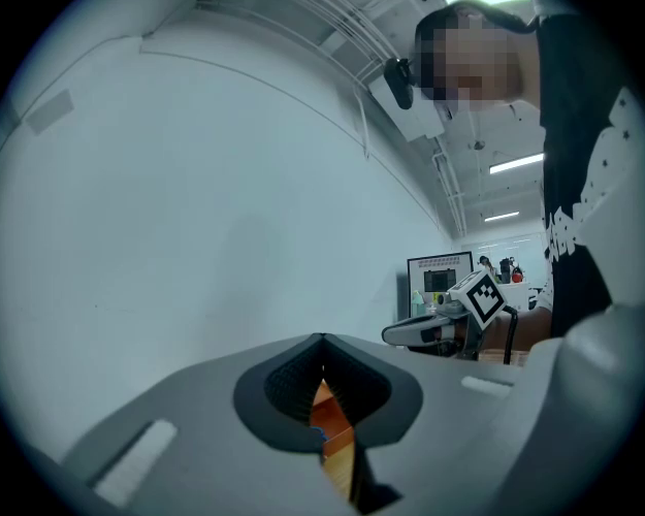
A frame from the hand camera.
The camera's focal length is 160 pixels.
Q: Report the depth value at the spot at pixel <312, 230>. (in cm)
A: approximately 64.7 centimeters
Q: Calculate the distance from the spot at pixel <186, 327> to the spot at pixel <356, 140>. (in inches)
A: approximately 57.3 inches
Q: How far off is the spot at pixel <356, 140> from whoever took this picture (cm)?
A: approximately 102.9 centimeters
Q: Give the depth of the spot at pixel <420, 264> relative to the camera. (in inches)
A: approximately 37.4 inches
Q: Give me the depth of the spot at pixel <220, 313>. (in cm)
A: approximately 39.0 centimeters
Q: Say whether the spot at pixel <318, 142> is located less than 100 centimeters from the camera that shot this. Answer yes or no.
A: yes
